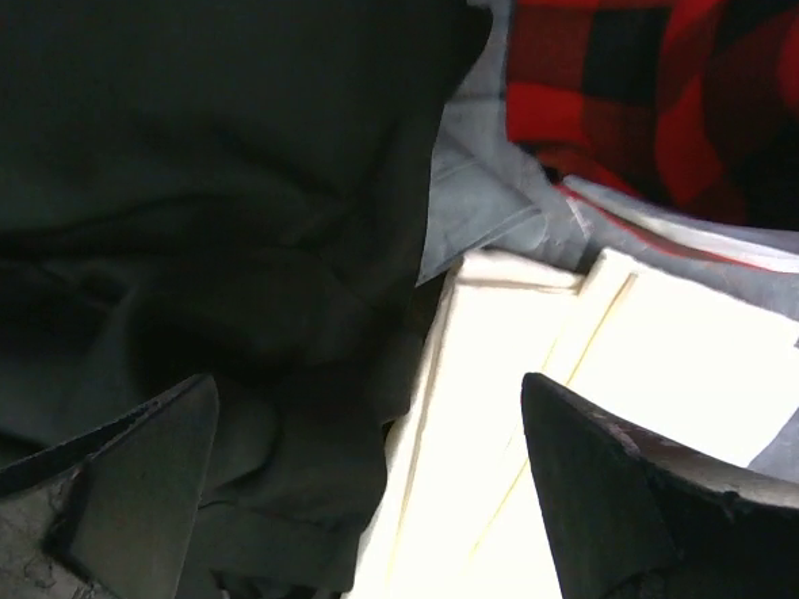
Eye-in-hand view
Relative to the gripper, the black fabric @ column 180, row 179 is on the left.
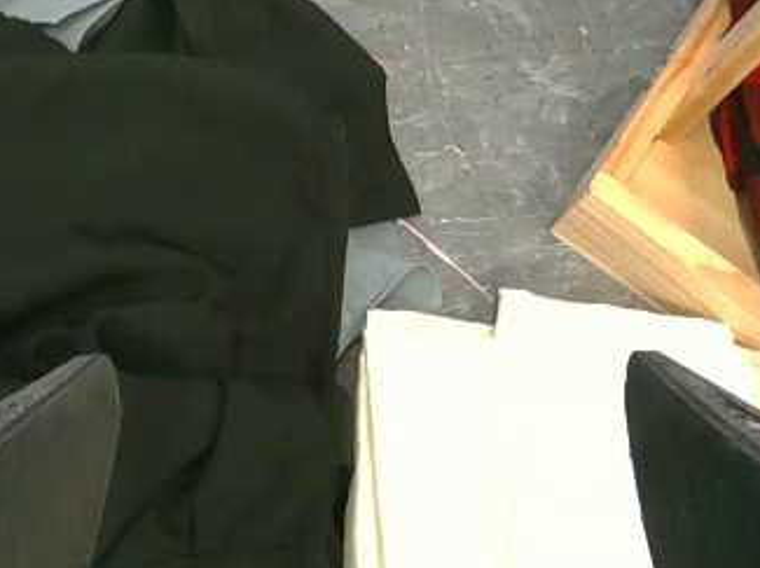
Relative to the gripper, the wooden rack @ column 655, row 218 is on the right.
